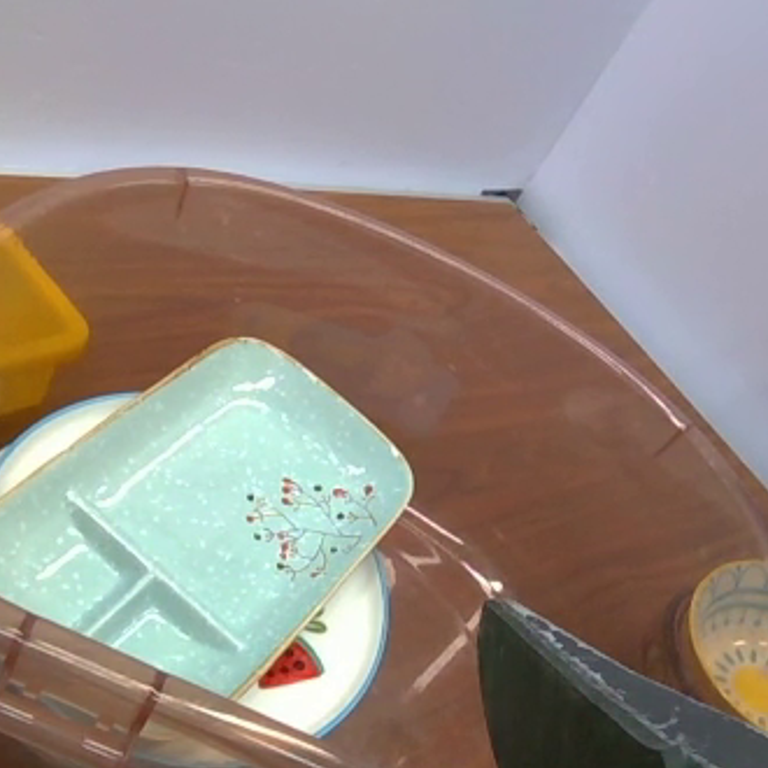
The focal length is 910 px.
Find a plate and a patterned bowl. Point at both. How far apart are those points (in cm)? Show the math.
Plate: pixel (238, 448), depth ≈ 47.4 cm
Patterned bowl: pixel (750, 659), depth ≈ 43.9 cm
Offset in the image plane ≈ 27.1 cm
Depth offset = 47.4 - 43.9 = 3.5 cm
Distance = √(offset in the image plane² + depth offset²) = √(27.1² + 3.5²) = 27.3 cm
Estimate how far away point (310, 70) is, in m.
0.769
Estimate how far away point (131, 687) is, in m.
0.265
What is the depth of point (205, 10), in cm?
68.1
